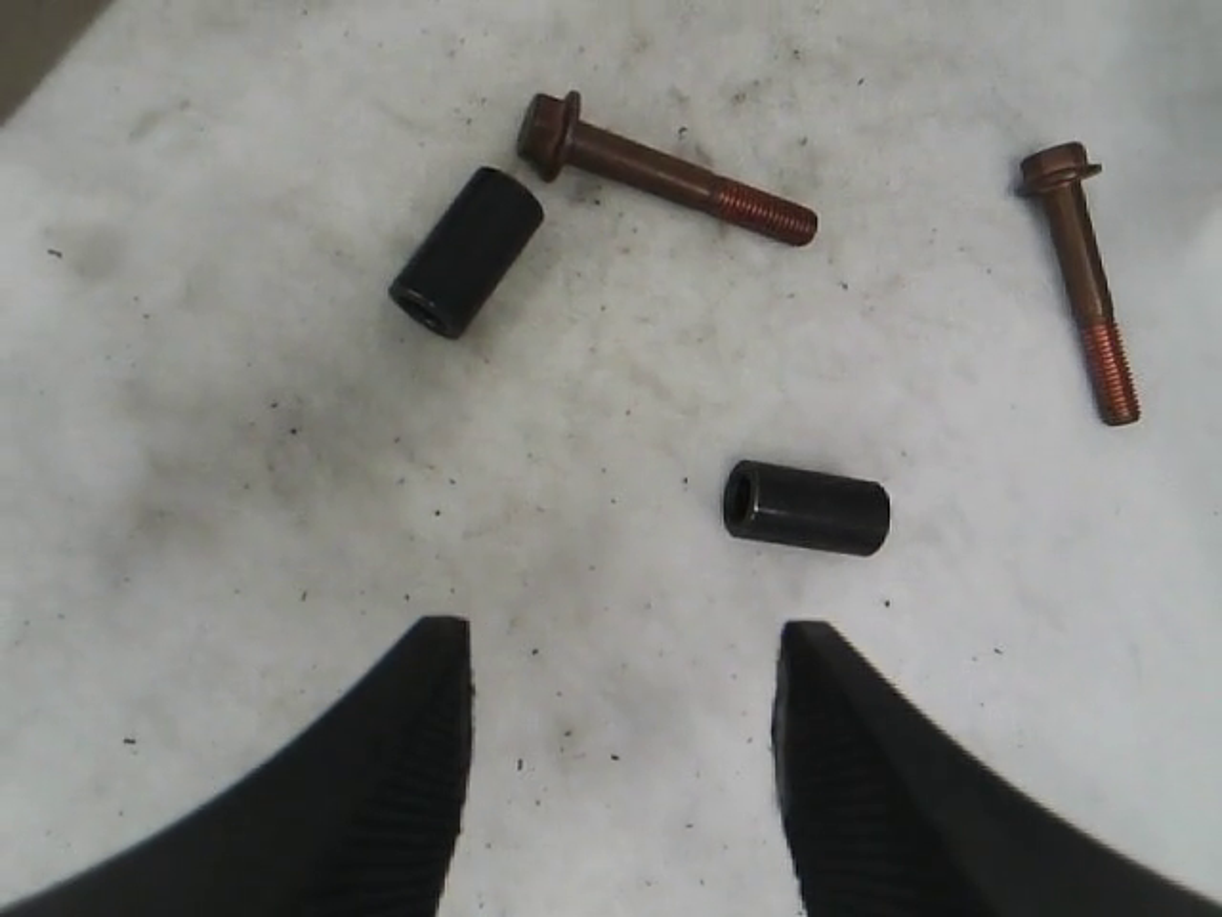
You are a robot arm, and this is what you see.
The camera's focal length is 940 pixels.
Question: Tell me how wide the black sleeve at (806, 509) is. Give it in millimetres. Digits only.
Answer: 17

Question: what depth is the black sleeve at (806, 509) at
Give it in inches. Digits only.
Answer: 8

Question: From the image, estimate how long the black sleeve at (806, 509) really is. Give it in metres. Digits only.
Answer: 0.04

